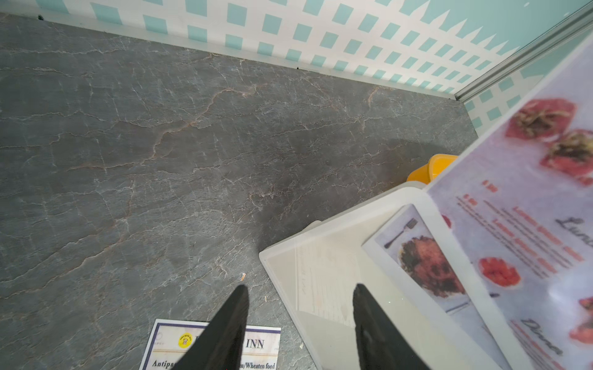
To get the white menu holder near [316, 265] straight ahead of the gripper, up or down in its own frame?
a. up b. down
b
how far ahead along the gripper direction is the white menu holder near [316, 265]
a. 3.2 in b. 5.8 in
a
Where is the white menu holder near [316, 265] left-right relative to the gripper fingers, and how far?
0.7 in to the right
